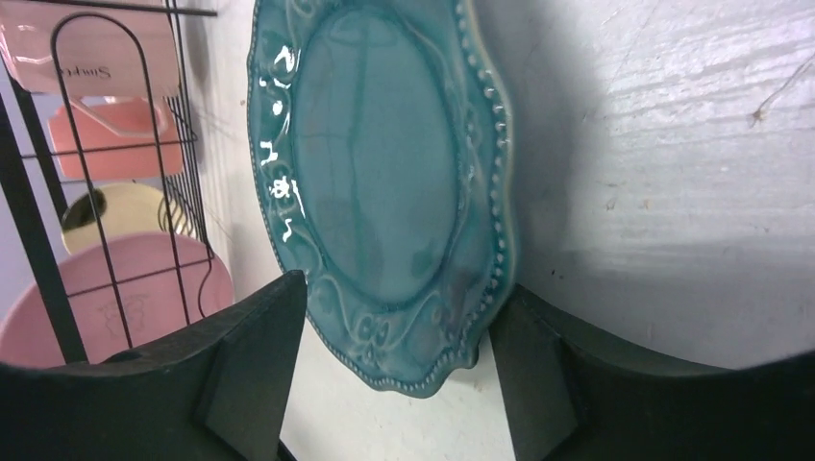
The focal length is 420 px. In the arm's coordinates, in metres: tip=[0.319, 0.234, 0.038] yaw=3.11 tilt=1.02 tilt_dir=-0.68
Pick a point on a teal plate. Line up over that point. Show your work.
Teal plate: at (381, 127)
Going straight down, the gripper lands at: (436, 267)
Offset right in the image ≈ -0.039 m
Offset up in the image ≈ 0.050 m
Image right, in the arm's axes = (cos(yaw), sin(yaw)) = (cos(3.11), sin(3.11)) = (-1.000, 0.032)
Image up, in the arm's axes = (-sin(yaw), cos(yaw)) = (-0.032, -1.000)
Move = offset right × image right + offset up × image up = -0.039 × (-1.000, 0.032) + 0.050 × (-0.032, -1.000) = (0.037, -0.051) m
Goal = tip + move = (0.319, 0.234) + (0.037, -0.051) = (0.356, 0.183) m
Distance to move = √(0.037² + (-0.051)²) = 0.063 m
Lined up before moving (within 0.02 m)? 0.063 ≥ 0.02, so no
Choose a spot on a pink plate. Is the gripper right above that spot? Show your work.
Pink plate: at (139, 250)
Going straight down, the gripper lands at: (436, 267)
Offset right in the image ≈ -0.301 m
Offset up in the image ≈ -0.070 m (as if seen from straight overhead; perspective puts the point's pixel above the landing spot)
Image right, in the arm's axes = (cos(yaw), sin(yaw)) = (cos(3.11), sin(3.11)) = (-1.000, 0.032)
Image up, in the arm's axes = (-sin(yaw), cos(yaw)) = (-0.032, -1.000)
Move = offset right × image right + offset up × image up = -0.301 × (-1.000, 0.032) + (-0.070) × (-0.032, -1.000) = (0.303, 0.060) m
Goal = tip + move = (0.319, 0.234) + (0.303, 0.060) = (0.622, 0.294) m
Distance to move = √(0.303² + 0.060²) = 0.309 m
Lined up (within 0.02 m)? 0.309 ≥ 0.02, so no
